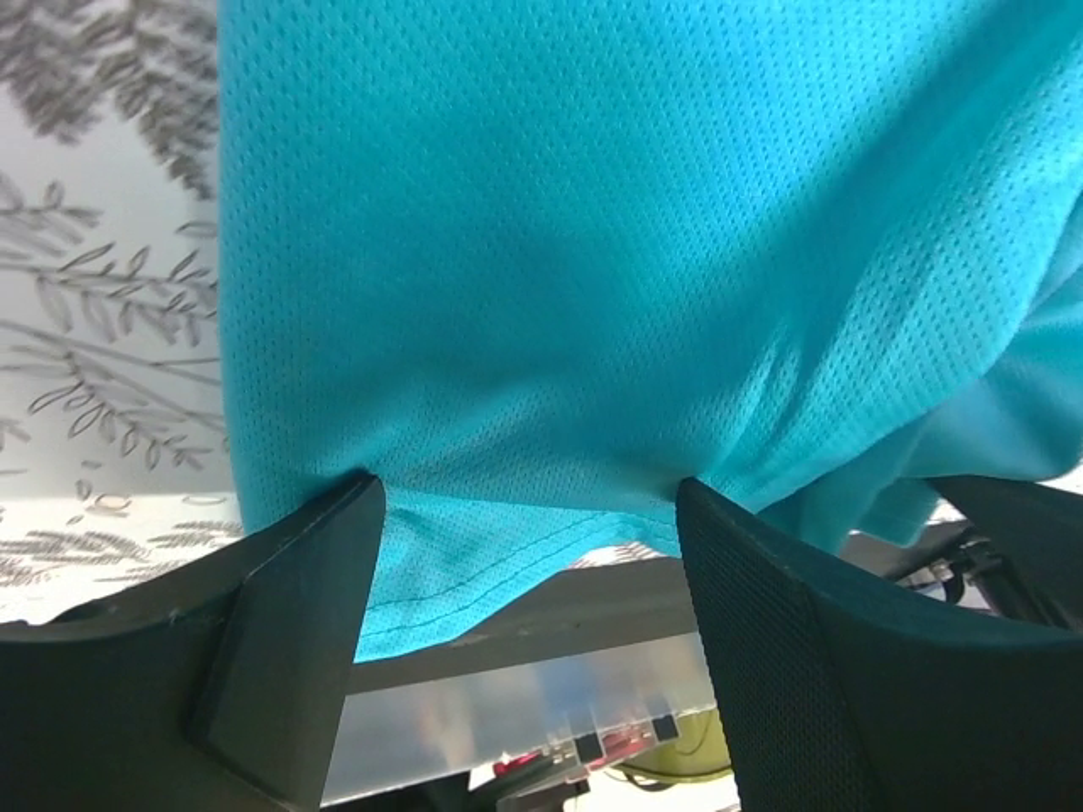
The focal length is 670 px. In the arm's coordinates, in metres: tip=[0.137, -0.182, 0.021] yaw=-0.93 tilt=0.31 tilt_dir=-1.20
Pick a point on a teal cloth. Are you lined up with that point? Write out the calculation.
Teal cloth: pixel (569, 257)
Where the gripper would land: (522, 492)
Error right in the image: about 0.009 m
Error up in the image: about 0.063 m
Image right, in the arm's axes = (cos(yaw), sin(yaw)) = (cos(-0.93), sin(-0.93)) = (0.598, -0.802)
Image up, in the arm's axes = (-sin(yaw), cos(yaw)) = (0.802, 0.598)
Move = error right * image right + error up * image up = 0.009 * (0.598, -0.802) + 0.063 * (0.802, 0.598) = (0.056, 0.030) m
Goal = tip + move = (0.137, -0.182) + (0.056, 0.030) = (0.193, -0.152) m
Distance to move = sqrt(0.056^2 + 0.030^2) = 0.064 m
Lined up (within 0.02 m)? 0.064 >= 0.02, so no
